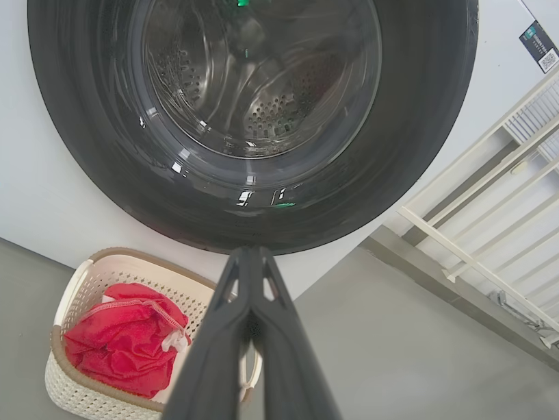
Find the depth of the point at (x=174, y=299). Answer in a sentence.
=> The camera sees the point at (x=174, y=299) at a depth of 57 centimeters.
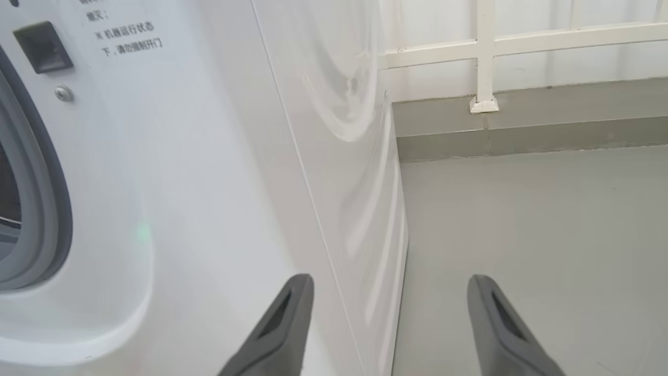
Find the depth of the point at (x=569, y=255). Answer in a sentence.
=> The camera sees the point at (x=569, y=255) at a depth of 60 centimeters.
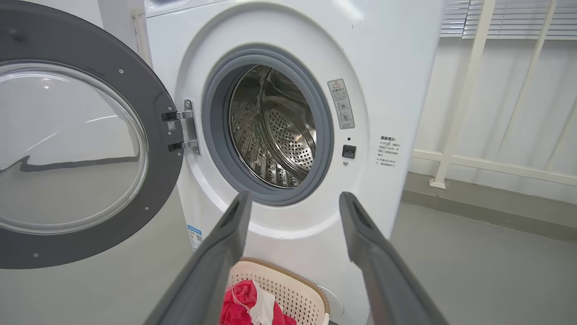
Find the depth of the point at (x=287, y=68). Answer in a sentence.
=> The camera sees the point at (x=287, y=68) at a depth of 38 centimeters.
